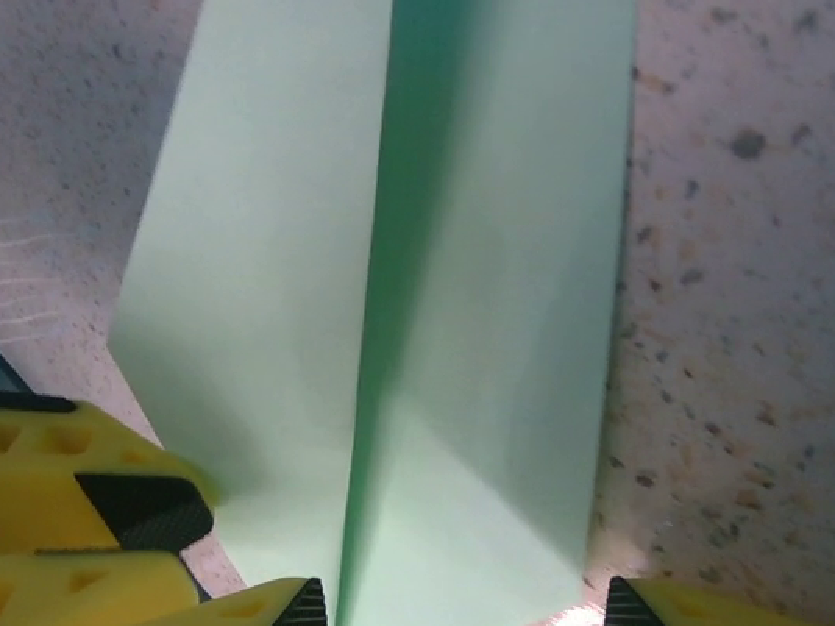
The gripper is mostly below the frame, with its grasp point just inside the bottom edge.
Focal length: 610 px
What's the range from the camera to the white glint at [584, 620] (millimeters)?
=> 107
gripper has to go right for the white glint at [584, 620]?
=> yes
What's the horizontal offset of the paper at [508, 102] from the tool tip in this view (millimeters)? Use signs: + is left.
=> -6
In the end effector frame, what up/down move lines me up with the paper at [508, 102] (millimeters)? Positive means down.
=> -69
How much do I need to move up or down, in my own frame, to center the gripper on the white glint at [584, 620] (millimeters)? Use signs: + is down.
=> 13
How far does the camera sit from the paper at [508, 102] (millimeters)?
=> 89
